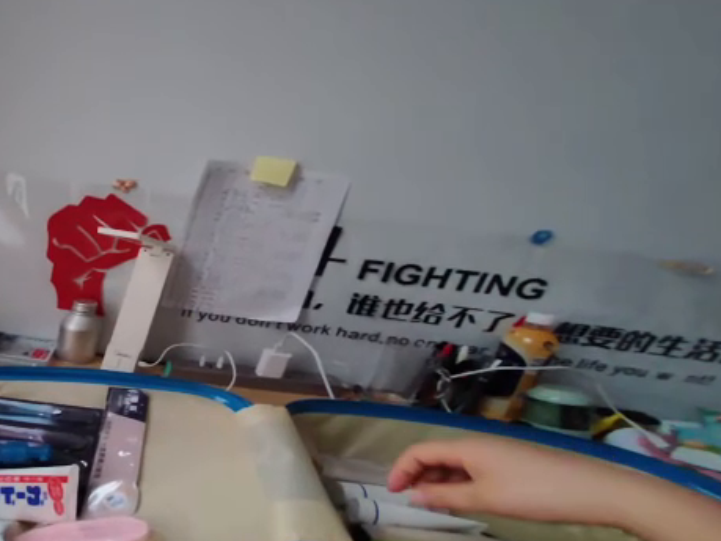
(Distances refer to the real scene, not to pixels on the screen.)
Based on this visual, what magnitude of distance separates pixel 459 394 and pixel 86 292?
62.6 centimetres

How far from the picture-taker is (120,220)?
2.280 feet

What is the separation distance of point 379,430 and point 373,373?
1.055 ft

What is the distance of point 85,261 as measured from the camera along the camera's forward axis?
0.704 metres

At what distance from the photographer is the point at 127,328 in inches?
27.88

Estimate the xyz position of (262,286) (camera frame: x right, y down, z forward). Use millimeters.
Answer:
(-140, 29, 808)

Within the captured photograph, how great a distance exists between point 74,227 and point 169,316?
0.818 feet

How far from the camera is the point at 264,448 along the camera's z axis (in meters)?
0.427

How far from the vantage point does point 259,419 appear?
471mm

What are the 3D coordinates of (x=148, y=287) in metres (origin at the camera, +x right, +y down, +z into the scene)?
(-0.294, 0.029, 0.710)

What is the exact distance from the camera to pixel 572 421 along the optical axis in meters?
0.872

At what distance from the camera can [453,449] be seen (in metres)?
0.391

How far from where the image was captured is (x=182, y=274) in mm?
773

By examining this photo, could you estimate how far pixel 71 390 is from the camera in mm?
455

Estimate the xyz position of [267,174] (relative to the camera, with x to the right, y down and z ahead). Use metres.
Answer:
(-0.122, -0.181, 0.738)
